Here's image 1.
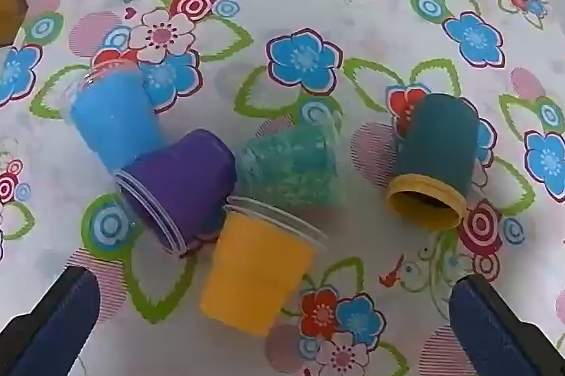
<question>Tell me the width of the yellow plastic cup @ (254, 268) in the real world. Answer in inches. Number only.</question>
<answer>2.4</answer>
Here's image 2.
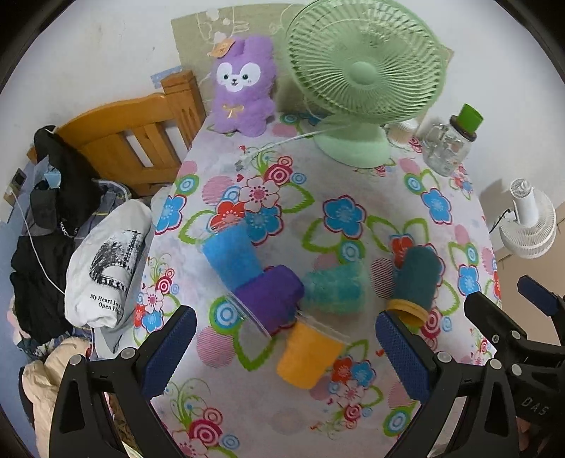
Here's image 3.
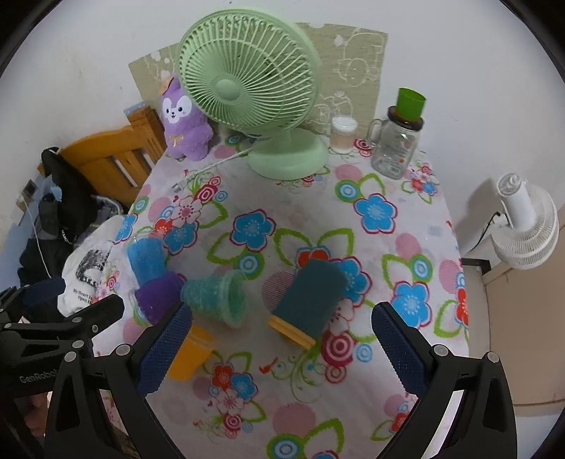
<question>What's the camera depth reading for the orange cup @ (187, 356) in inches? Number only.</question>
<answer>8.8</answer>
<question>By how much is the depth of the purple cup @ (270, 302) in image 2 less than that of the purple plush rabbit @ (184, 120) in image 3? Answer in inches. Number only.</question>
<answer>6.2</answer>
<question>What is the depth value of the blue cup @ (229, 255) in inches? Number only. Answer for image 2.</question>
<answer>10.3</answer>
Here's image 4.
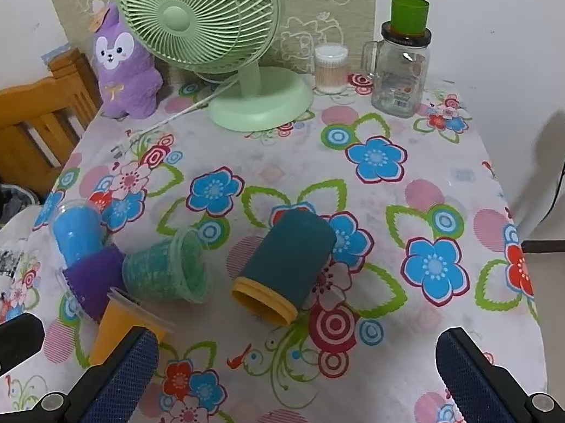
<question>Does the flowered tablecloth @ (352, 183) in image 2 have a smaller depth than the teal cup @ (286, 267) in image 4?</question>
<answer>Nope</answer>
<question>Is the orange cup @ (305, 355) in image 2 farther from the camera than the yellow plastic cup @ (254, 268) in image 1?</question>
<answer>Nope</answer>
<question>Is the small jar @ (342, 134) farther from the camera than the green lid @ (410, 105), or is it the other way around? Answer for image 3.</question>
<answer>small jar</answer>
